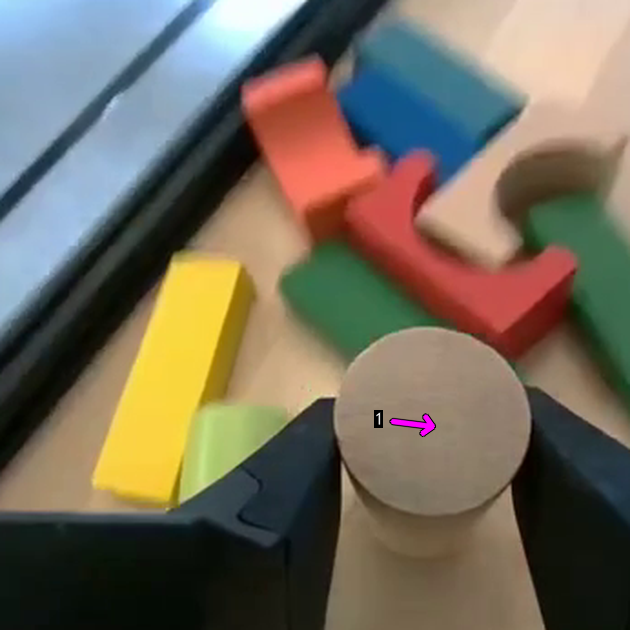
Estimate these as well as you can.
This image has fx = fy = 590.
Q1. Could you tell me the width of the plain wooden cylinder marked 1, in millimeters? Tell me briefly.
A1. Looks like 28 millimeters.

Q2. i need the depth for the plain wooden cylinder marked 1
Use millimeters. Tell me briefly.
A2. Estimated at 85 millimeters.

